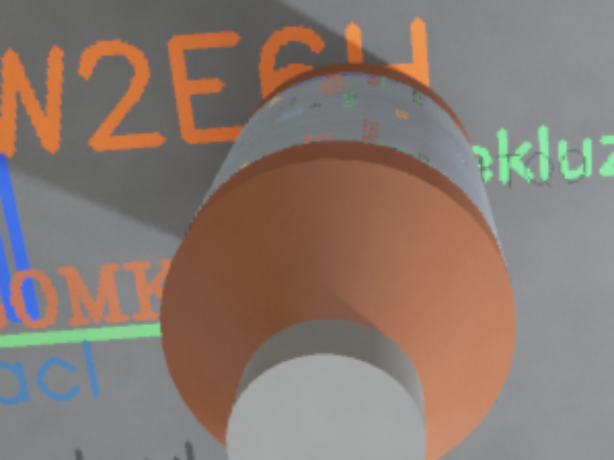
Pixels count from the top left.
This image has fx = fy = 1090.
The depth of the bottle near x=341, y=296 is 17.6 centimeters.
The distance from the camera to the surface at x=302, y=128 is 21.7 centimeters.
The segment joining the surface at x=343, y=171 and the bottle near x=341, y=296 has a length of 2.5 centimeters.
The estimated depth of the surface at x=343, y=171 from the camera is 19.0 centimeters.
